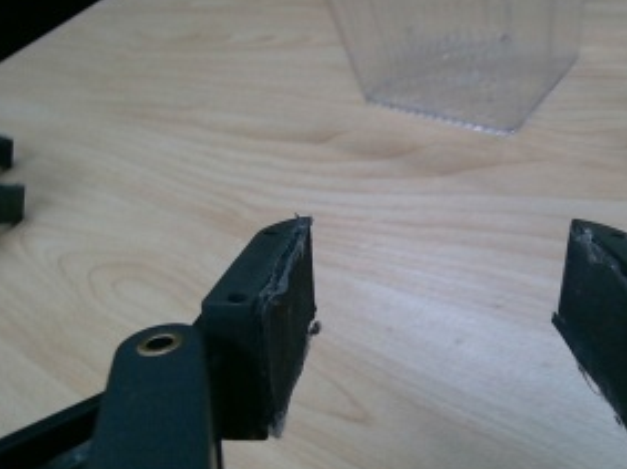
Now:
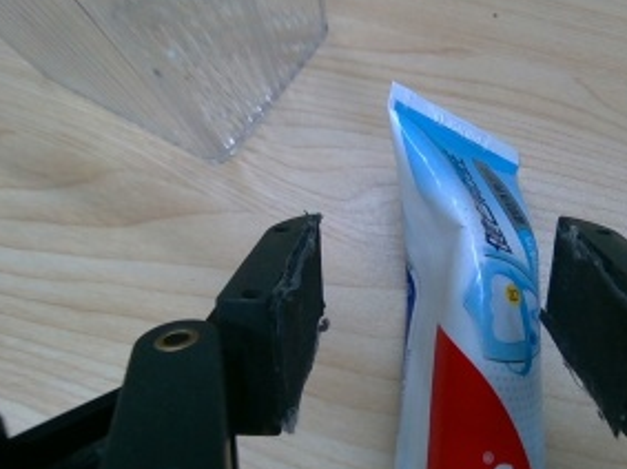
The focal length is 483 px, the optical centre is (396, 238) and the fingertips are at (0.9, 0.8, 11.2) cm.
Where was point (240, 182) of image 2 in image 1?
[529, 144]
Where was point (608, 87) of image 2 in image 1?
out of view
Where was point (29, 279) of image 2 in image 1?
[373, 209]
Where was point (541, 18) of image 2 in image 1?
out of view
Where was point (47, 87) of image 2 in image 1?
[370, 106]
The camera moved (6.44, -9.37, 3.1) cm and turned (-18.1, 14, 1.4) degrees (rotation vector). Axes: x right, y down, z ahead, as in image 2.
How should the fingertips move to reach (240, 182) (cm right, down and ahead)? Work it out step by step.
In image 1: (529, 144)
Lens distortion: small
Without the rotation = (529, 144) rotated by (18.1, -14, -1.4) degrees = (411, -26)
Parallax in y = -26 - 182 = -208 px
Pixels from centre = -26 - 238 = -264 px
Depth = (focal length * move down - pixels from centre * move ahead) / parallax = (483 * (-9.37) - (-264) * 3.1) / (-208) = (-4525.71 - (-818.4)) / (-208) = -3707.31 / (-208) = 17.8 cm
Right of the camera = (x - centre x) * depth / focal length = (240 - 396) * 17.8 / 483 = -5.7 cm
Down from the camera = (y - centre y) * depth / focal length = (182 - 238) * 17.8 / 483 = -2.1 cm
Offset = (right, down, depth) - fingertips = (-5.7, -2.1, 17.8) - (0.9, 0.8, 11.2) = (-6.6, -2.9, 6.6) cm
Between the fingers? no
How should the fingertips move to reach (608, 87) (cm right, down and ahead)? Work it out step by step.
In image 1: out of view, so can't triangulate
Depth by eye ~ 18.8 cm
Right of the camera = (x - centre x) * depth / focal length = (608 - 396) * 18.8 / 483 = 8.3 cm
Down from the camera = (y - centre y) * depth / focal length = (87 - 238) * 18.8 / 483 = -5.9 cm
Offset = (right, down, depth) - fingertips = (8.3, -5.9, 18.8) - (0.9, 0.8, 11.2) = (7.4, -6.7, 7.6) cm
Between the fingers? no
